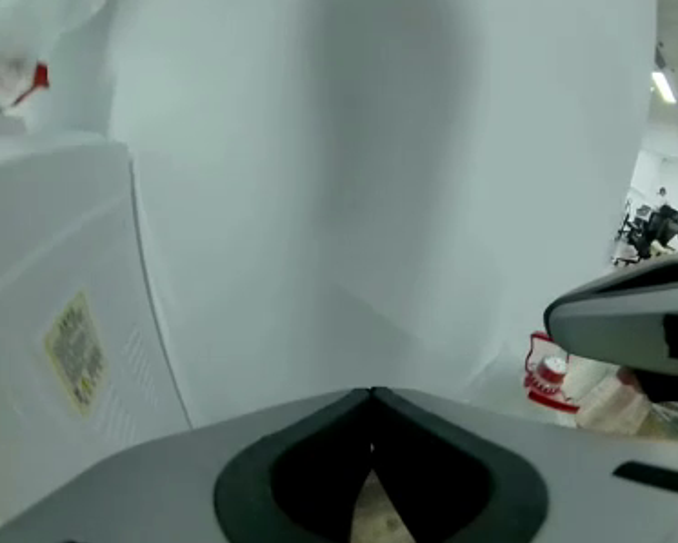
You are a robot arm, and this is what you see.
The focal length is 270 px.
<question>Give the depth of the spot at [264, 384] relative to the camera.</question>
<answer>41.9 cm</answer>
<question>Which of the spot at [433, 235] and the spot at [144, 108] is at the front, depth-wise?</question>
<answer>The spot at [144, 108]</answer>
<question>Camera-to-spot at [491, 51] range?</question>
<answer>27.2 cm</answer>
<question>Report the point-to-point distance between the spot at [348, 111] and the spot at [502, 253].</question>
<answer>37.6 cm</answer>
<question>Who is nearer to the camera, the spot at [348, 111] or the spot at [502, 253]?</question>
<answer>The spot at [348, 111]</answer>
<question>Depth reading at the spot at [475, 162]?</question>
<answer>34.7 cm</answer>
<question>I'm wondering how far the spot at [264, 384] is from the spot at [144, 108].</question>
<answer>39.7 cm</answer>
